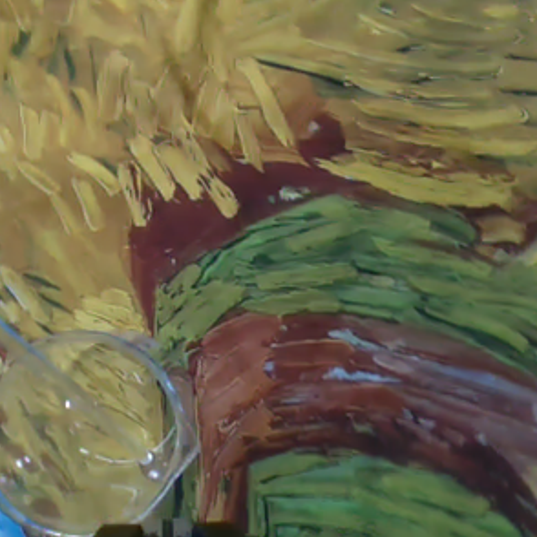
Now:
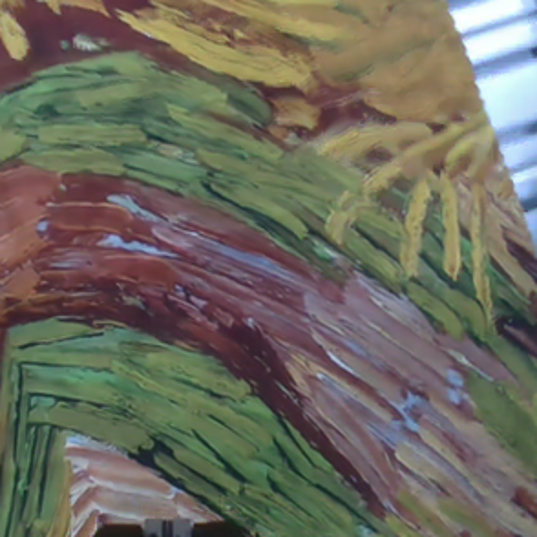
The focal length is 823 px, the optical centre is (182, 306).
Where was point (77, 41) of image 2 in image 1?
[282, 193]
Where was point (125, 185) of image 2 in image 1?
[343, 319]
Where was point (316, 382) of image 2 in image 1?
out of view
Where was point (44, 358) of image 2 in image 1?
[286, 490]
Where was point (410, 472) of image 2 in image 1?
out of view
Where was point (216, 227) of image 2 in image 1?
[436, 349]
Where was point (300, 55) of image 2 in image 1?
[499, 175]
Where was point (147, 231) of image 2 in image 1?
[368, 360]
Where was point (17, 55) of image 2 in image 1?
[229, 214]
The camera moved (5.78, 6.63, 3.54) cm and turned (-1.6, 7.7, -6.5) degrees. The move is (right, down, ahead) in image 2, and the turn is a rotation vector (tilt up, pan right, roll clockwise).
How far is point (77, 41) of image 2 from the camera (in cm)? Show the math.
Same point in image 1: (282, 193)
Lens distortion: small
Corrected for the turn = (282, 193) rotated by (1.6, -7.7, 6.5) degrees = (185, 176)
Shift in y = 176 − 41 = 135 px
Pixels from centre = 176 − 306 = -130 px
Depth = (focal length × move down − pixels from centre × move ahead) / shift = (823 × 6.63 − (-130) × 3.54) / 135 = (5456.49 − (-460.2)) / 135 = 5916.69 / 135 = 43.8 cm
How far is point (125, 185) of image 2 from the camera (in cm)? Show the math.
Same point in image 1: (343, 319)
Lens distortion: small
Corrected for the turn = (343, 319) rotated by (1.6, -7.7, 6.5) degrees = (229, 308)
Shift in y = 308 − 185 = 123 px
Pixels from centre = 308 − 306 = 2 px
Depth = (focal length × move down − pixels from centre × move ahead) / shift = (823 × 6.63 − 2 × 3.54) / 123 = (5456.49 − 7.08) / 123 = 5449.41 / 123 = 44.3 cm
